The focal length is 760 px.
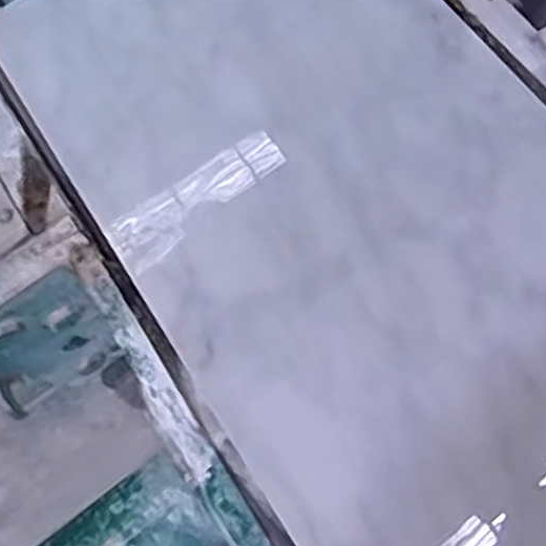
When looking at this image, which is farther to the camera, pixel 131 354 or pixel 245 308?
pixel 131 354

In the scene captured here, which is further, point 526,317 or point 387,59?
point 387,59

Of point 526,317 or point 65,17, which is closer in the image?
point 526,317

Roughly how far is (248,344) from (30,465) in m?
0.932

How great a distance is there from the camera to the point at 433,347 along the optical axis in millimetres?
488

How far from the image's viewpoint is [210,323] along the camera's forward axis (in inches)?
20.91

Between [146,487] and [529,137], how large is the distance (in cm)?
39.1

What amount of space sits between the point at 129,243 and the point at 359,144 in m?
0.175

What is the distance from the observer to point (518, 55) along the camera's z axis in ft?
1.885

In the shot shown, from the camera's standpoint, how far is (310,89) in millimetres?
557

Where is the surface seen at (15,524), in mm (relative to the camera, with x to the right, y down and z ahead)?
(-378, 374, 1323)

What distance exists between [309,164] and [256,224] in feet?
0.183

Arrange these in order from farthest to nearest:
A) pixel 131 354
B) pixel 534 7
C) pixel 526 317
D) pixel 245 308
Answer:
pixel 534 7 > pixel 131 354 > pixel 245 308 > pixel 526 317

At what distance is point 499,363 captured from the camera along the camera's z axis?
473 millimetres

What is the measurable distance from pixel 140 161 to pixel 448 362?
0.270m

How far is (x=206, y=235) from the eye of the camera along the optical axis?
1.808 ft

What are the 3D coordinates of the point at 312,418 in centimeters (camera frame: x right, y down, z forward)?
(2.7, 9.0, 50.0)

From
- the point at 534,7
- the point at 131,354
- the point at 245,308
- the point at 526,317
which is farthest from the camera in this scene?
the point at 534,7

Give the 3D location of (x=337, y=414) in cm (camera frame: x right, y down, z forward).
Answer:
(4.3, 8.8, 49.7)

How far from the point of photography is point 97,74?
60.8cm

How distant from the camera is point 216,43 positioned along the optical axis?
1.932ft

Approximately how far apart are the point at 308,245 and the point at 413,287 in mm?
78

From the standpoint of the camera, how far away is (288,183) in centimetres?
54.3
